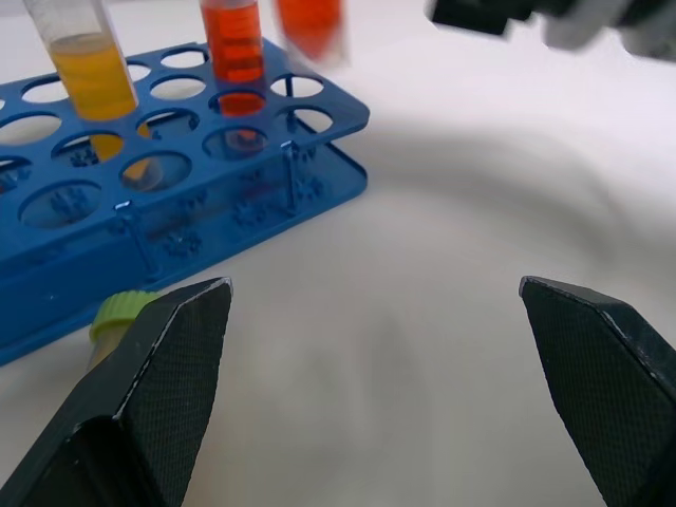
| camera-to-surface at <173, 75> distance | 8.9 inches |
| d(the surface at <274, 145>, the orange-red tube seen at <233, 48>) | 2.7 inches |
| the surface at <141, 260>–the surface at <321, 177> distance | 4.1 inches |
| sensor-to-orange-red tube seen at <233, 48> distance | 8.3 inches |
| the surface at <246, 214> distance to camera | 8.3 inches |
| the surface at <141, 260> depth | 6.7 inches |
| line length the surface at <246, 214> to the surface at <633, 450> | 7.1 inches |
